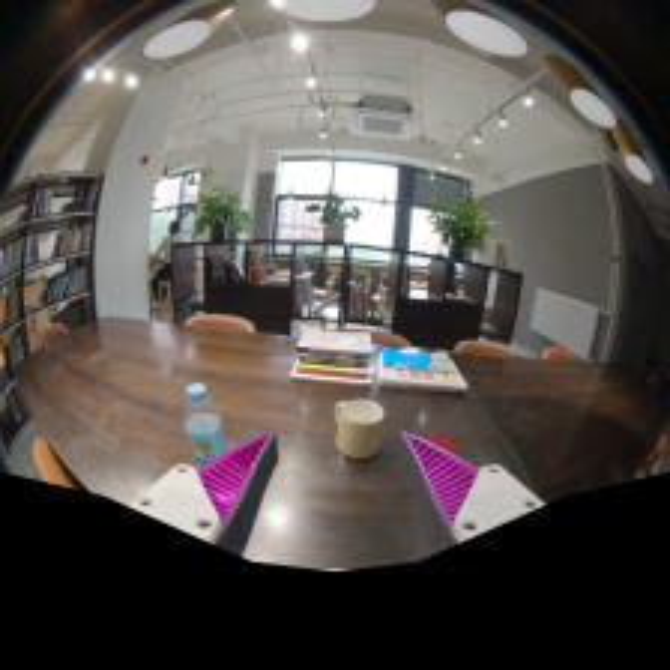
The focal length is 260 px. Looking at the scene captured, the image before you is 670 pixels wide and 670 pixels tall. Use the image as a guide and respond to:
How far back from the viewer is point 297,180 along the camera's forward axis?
5.66 m

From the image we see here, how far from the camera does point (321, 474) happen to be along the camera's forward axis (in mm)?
419

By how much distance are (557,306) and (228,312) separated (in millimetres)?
4153

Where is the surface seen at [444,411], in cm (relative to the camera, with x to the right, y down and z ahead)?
(28.8, 20.5, 63.4)

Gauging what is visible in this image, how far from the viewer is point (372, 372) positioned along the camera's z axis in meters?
0.84

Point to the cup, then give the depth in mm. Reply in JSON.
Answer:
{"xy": [360, 429], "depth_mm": 441}

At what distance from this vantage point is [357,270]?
5.94 metres

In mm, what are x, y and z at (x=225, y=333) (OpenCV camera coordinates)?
(-490, -3, 1095)

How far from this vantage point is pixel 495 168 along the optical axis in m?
4.21

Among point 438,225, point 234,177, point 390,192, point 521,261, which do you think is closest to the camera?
point 438,225

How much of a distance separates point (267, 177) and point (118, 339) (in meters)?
6.11

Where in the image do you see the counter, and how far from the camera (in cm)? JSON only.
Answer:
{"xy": [136, 375], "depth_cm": 64.2}

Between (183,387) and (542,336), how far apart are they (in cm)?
440.8

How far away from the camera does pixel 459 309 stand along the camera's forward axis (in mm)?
1842

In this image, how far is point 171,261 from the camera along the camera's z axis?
1.91 metres

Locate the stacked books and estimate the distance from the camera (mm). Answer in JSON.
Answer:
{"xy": [378, 366], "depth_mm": 830}

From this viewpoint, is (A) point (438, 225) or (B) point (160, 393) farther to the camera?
(A) point (438, 225)

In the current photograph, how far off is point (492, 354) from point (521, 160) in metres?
5.09

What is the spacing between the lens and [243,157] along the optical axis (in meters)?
4.78

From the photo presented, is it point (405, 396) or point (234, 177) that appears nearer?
point (405, 396)
